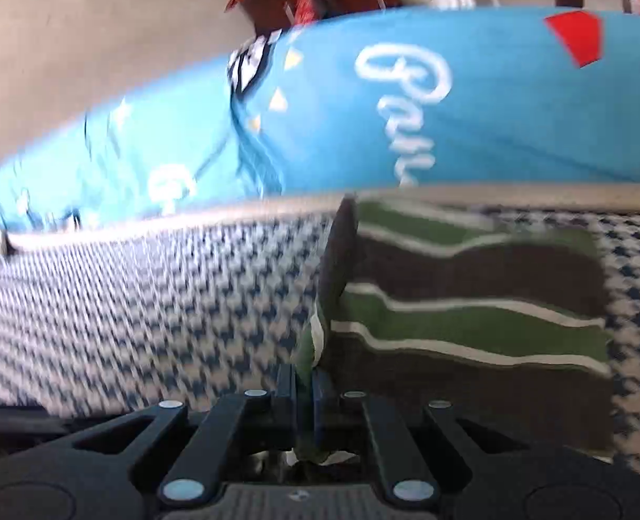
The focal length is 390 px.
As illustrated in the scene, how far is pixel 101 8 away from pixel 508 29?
61.10 inches

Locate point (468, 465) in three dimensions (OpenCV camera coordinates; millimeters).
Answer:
(27, 36, 60)

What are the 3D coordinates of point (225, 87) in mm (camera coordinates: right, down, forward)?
(-100, -188, 386)

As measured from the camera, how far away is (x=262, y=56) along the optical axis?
1.206ft

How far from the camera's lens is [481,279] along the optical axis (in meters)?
0.206

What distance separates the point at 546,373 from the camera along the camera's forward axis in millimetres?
166

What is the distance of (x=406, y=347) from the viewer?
0.200 meters

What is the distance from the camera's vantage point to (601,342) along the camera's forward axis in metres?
0.168

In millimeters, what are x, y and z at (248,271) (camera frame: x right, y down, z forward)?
(-59, 9, 323)

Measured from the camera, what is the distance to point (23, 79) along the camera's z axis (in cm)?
97.0

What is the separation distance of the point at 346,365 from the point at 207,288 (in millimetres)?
160

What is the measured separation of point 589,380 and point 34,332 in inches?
19.35

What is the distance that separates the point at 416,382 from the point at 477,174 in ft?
0.725

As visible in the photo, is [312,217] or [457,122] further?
[312,217]

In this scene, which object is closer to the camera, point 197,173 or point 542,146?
point 542,146

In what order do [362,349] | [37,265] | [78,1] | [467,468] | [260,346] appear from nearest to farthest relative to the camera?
[467,468]
[362,349]
[260,346]
[37,265]
[78,1]

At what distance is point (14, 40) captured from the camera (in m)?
0.896

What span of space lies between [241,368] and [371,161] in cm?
22.6

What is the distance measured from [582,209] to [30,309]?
60.1cm

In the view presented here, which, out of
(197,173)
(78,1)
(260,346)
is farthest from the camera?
(78,1)

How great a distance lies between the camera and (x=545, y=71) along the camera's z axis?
0.275 meters

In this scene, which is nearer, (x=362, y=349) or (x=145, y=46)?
(x=362, y=349)

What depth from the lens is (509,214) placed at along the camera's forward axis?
0.295 metres
